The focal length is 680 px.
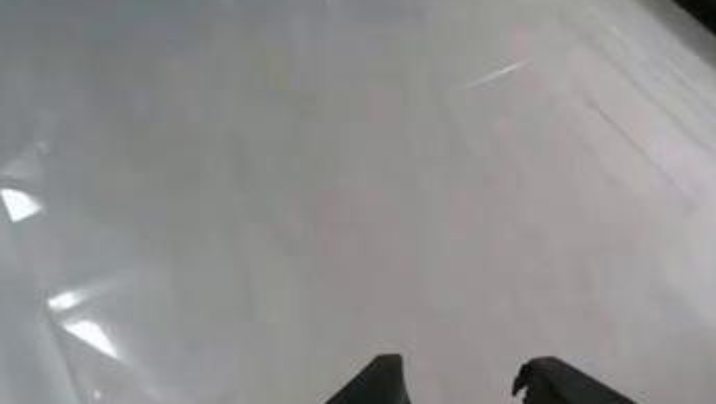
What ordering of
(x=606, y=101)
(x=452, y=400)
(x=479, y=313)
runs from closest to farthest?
1. (x=452, y=400)
2. (x=479, y=313)
3. (x=606, y=101)

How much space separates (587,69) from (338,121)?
12.5 centimetres

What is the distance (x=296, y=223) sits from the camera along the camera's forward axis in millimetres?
264

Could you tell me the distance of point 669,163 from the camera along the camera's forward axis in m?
0.289

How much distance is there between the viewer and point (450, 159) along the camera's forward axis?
0.939 ft

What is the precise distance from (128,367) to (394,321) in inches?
3.57

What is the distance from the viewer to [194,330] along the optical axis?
0.772 feet

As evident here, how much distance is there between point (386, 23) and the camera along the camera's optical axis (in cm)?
34.0

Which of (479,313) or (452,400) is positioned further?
(479,313)

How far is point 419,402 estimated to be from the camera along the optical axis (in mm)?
220

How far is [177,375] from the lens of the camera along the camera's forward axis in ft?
0.737

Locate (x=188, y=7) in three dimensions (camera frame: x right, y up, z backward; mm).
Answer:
(-80, 92, -341)

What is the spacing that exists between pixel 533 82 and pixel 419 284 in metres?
0.125

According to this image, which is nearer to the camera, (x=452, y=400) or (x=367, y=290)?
(x=452, y=400)

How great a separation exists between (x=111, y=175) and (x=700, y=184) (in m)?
0.243

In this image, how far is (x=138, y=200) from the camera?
10.56 inches

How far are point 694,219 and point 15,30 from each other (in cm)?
30.9

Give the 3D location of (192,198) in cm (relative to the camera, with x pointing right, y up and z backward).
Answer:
(-6.3, 0.1, -27.0)

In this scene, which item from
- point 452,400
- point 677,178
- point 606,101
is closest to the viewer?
point 452,400

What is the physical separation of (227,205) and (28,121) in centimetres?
9.4

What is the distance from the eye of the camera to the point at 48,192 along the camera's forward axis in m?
0.270

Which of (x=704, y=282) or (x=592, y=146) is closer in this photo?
(x=704, y=282)

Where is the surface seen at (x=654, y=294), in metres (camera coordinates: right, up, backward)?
(0.113, -0.035, -0.248)
